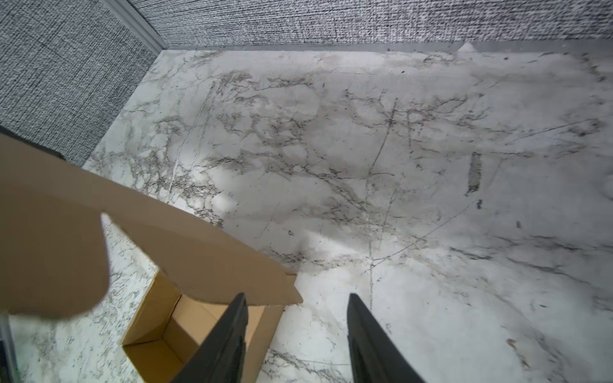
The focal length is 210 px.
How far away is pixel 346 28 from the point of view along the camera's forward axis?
36.0 centimetres

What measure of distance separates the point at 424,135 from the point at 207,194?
12.68 inches

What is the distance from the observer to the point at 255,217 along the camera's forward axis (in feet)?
0.986

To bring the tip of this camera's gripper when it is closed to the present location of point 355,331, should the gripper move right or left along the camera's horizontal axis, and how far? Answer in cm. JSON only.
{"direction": "right", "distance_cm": 2.3}

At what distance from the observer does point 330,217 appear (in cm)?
25.8

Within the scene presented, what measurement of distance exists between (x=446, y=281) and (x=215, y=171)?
34.1cm

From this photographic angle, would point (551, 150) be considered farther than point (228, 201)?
No

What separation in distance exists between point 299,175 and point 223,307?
18.6cm

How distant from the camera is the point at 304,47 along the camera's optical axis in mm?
397

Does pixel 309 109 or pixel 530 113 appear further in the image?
pixel 309 109

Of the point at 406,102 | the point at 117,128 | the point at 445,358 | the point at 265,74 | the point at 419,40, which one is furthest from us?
the point at 117,128

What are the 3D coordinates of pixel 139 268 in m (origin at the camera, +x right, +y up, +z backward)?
(-0.262, -0.133, -0.356)

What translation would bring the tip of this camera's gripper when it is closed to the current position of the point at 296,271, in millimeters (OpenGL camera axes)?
(0, -47, -157)

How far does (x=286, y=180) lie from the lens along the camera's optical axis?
0.994 feet

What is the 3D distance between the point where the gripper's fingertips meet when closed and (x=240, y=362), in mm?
28

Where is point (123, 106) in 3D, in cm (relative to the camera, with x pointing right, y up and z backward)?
(-54.9, 22.7, -67.7)

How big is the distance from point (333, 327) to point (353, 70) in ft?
1.056

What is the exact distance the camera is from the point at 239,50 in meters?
0.480

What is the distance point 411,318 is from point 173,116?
1.800 feet

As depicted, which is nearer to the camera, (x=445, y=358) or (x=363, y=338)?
(x=363, y=338)

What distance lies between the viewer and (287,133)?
334 mm

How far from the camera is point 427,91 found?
0.267m

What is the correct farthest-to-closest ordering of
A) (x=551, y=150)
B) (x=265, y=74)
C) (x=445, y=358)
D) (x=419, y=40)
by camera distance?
(x=265, y=74) → (x=419, y=40) → (x=551, y=150) → (x=445, y=358)

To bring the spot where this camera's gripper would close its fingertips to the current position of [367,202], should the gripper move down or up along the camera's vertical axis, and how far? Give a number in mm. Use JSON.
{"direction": "up", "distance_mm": 30}

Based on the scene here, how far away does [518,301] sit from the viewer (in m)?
0.172

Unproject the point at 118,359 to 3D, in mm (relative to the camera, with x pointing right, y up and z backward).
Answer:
(-254, -236, -305)

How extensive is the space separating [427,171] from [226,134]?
1.061 feet
